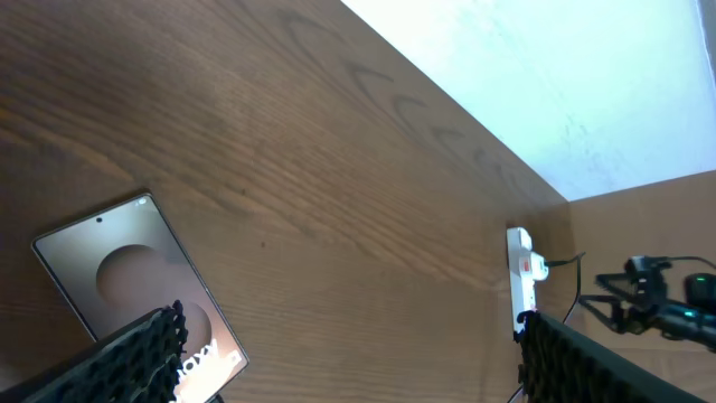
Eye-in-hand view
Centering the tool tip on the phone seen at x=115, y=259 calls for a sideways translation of 17.1 centimetres to the left.
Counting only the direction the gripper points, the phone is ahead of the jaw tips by 13.7 centimetres.
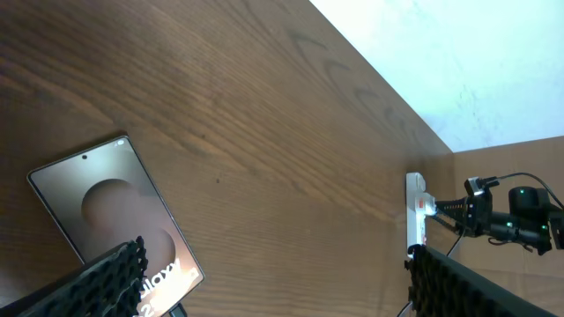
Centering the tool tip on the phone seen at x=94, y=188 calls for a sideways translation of 15.5 centimetres to the left.
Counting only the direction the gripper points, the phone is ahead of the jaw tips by 12.7 centimetres.
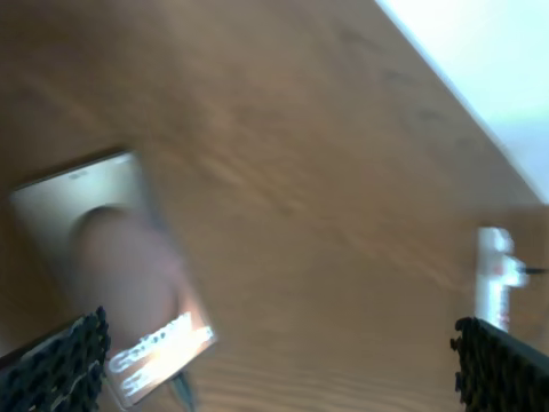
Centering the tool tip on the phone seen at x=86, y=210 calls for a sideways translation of 13.2 centimetres to the left.
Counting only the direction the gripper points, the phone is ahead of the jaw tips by 14.3 centimetres.
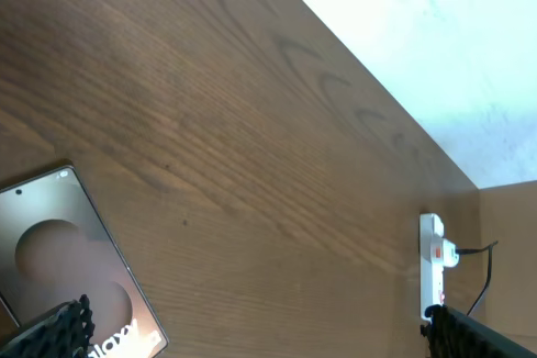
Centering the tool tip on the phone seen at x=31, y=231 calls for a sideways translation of 15.4 centimetres to the left.
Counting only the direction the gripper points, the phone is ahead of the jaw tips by 12.8 centimetres.
